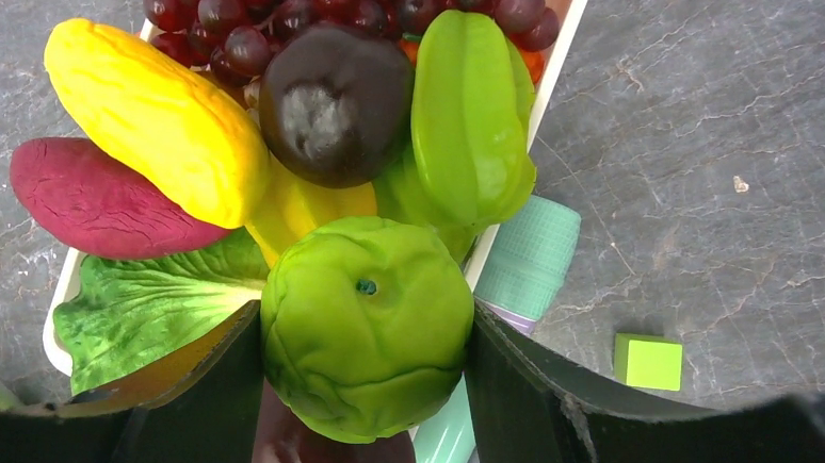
### Which half of the photo should I crop off to keep the part of the white basket at 66,279, left or right?
[A] right
[B] left
[A] right

### Reading the photo as a north-up map, which of the magenta sweet potato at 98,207 or the lettuce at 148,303 would you reach first when walking in from its southern edge?
[A] the magenta sweet potato
[B] the lettuce
[B] the lettuce

### Would the magenta sweet potato need a longer hook than the round green fruit at 368,298 to pull it in to the camera?
[A] yes
[B] no
[A] yes

### Sharing only one half of the picture, right or left, which half would mostly show the white basket at 66,279?
[A] left
[B] right
[A] left

### For someone facing the camera, would it be right to tell them the lettuce is on their left compared to the round green fruit at 368,298?
[A] yes
[B] no
[B] no

### Camera's-eye view: which sideways move, left or right, would carry the gripper clear of the lettuce?
[A] left
[B] right
[B] right

